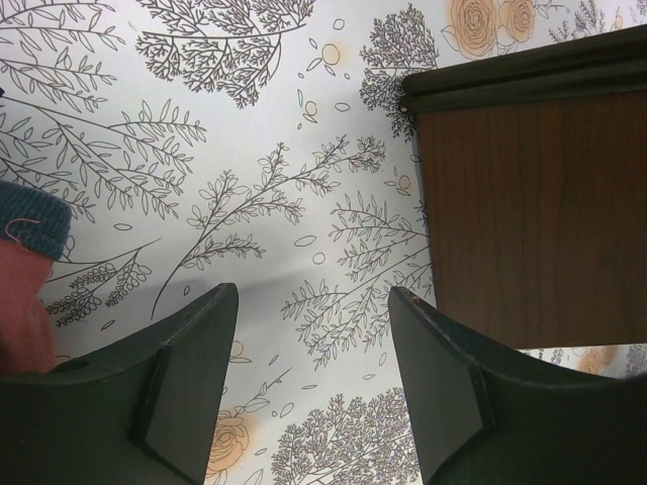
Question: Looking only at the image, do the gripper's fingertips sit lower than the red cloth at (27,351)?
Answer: no

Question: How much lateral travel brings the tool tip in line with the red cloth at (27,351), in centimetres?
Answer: left 8.0

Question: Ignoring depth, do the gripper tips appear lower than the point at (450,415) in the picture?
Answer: no

